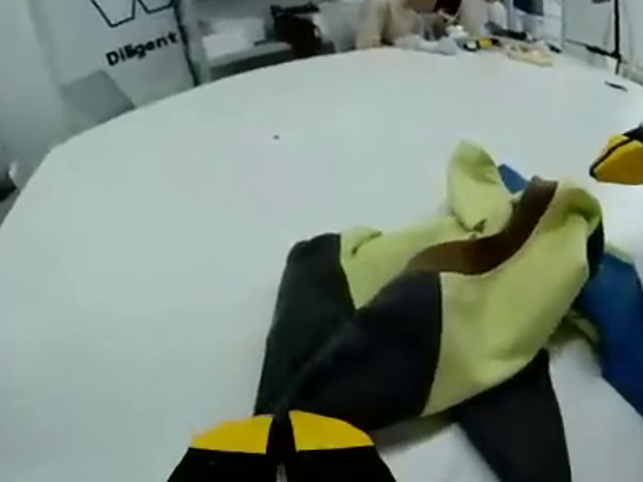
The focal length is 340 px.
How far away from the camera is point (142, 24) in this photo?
1.796m

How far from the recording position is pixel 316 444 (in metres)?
0.082

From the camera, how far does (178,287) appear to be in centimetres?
24.1

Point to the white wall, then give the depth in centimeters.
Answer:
(103, 13), 160.2 centimeters

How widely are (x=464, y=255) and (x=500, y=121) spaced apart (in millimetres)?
394

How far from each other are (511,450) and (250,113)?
57.8 centimetres

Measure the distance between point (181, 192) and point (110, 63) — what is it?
89.67 inches

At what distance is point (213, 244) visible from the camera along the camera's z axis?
278 millimetres

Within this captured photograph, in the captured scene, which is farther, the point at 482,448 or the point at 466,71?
the point at 466,71

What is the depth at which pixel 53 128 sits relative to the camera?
160.0 centimetres

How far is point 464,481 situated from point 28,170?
2529 millimetres

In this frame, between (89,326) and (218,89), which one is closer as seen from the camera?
(89,326)

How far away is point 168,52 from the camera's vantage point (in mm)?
1998

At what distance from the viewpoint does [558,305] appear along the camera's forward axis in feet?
0.478

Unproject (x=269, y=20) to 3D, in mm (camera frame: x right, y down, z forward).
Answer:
(-340, -1707, 2220)

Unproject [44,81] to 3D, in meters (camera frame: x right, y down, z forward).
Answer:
(-1.667, -1.049, 1.429)

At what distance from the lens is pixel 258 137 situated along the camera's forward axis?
17.90 inches

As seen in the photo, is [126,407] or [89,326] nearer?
[126,407]
